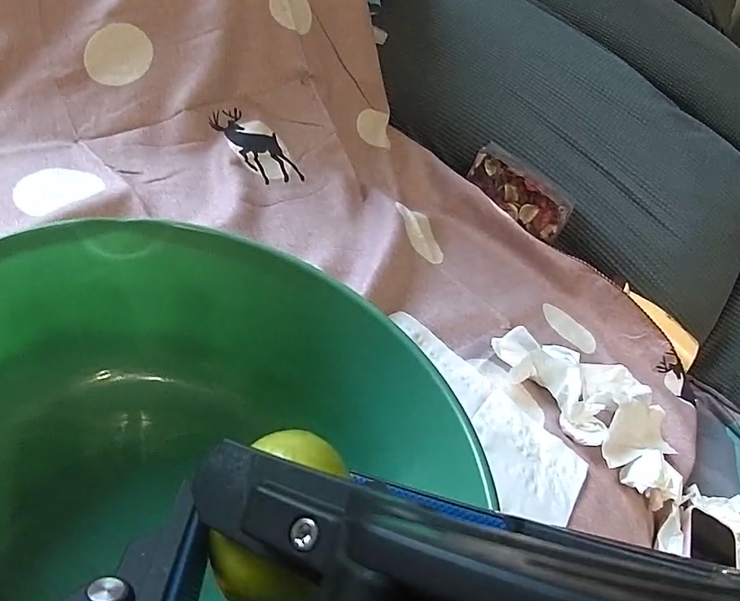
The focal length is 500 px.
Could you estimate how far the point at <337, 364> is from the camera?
20.1 centimetres

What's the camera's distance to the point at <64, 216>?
26.5 centimetres

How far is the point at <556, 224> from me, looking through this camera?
53.6 centimetres

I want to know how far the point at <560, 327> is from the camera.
48.5 centimetres

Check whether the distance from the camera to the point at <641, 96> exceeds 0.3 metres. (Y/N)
Y

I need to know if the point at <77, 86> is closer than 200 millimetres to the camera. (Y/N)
N

